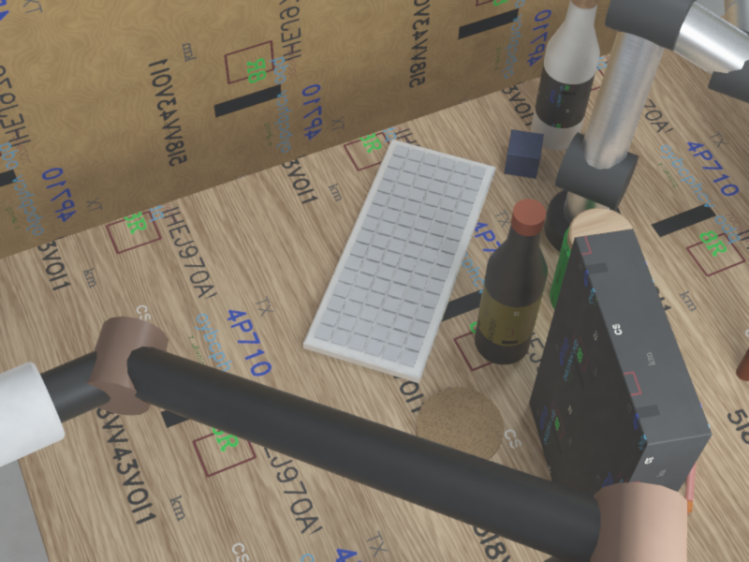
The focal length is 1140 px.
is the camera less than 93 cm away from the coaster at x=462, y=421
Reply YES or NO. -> NO
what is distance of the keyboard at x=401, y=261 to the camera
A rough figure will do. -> The keyboard at x=401, y=261 sits about 127 cm away.
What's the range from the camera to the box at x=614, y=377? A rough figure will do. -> Close to 89 cm.
